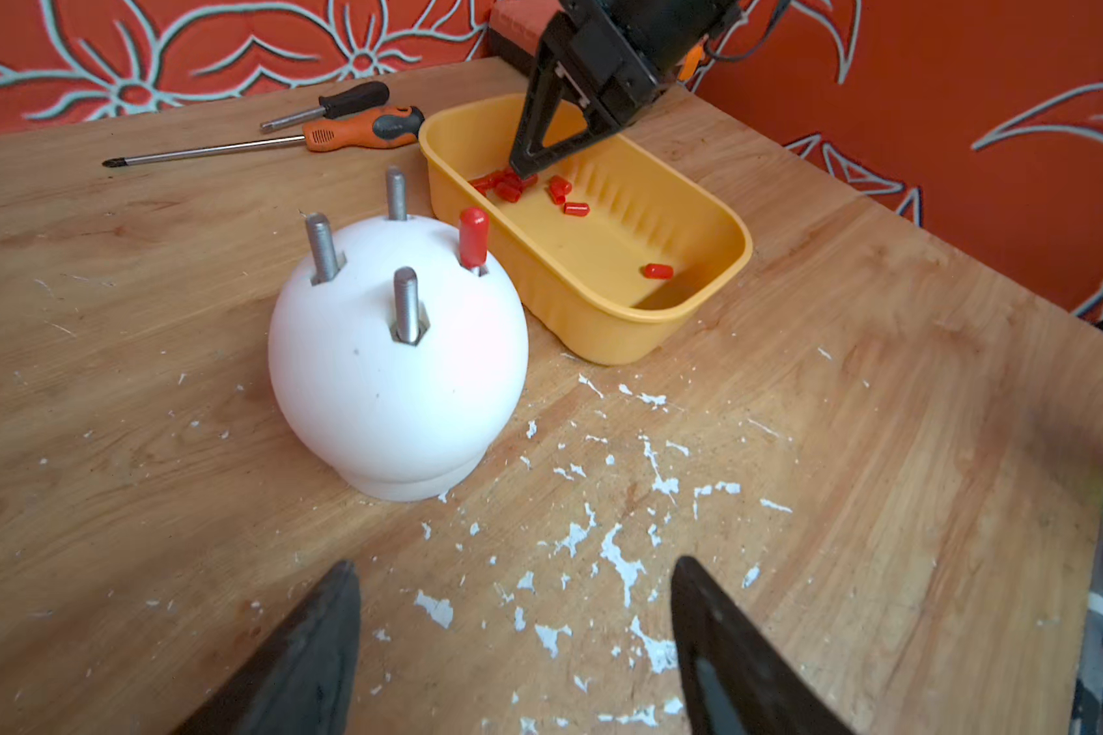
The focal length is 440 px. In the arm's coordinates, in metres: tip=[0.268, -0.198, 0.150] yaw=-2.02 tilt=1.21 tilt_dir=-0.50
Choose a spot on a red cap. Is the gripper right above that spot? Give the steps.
Red cap: pixel (473, 234)
Spot straight below the gripper: (469, 669)
Error right in the image ≈ -0.015 m
Error up in the image ≈ 0.112 m
Image right, in the arm's axes = (cos(yaw), sin(yaw)) = (cos(-2.02), sin(-2.02)) = (-0.434, -0.901)
Image up, in the arm's axes = (-sin(yaw), cos(yaw)) = (0.901, -0.434)
Move = error right · image right + error up · image up = -0.015 · (-0.434, -0.901) + 0.112 · (0.901, -0.434) = (0.107, -0.035) m
Goal = tip + move = (0.268, -0.198) + (0.107, -0.035) = (0.375, -0.233) m
Distance to move = √(0.107² + (-0.035)²) = 0.113 m
Lined up (within 0.02 m)? 0.113 ≥ 0.02, so no
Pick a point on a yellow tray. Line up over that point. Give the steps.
Yellow tray: pixel (607, 307)
Spot straight below the gripper: (469, 669)
Error right in the image ≈ 0.064 m
Error up in the image ≈ 0.151 m
Image right, in the arm's axes = (cos(yaw), sin(yaw)) = (cos(-2.02), sin(-2.02)) = (-0.434, -0.901)
Image up, in the arm's axes = (-sin(yaw), cos(yaw)) = (0.901, -0.434)
Move = error right · image right + error up · image up = 0.064 · (-0.434, -0.901) + 0.151 · (0.901, -0.434) = (0.108, -0.123) m
Goal = tip + move = (0.268, -0.198) + (0.108, -0.123) = (0.376, -0.321) m
Distance to move = √(0.108² + (-0.123)²) = 0.164 m
Already lined up (within 0.02 m)? 0.164 ≥ 0.02, so no
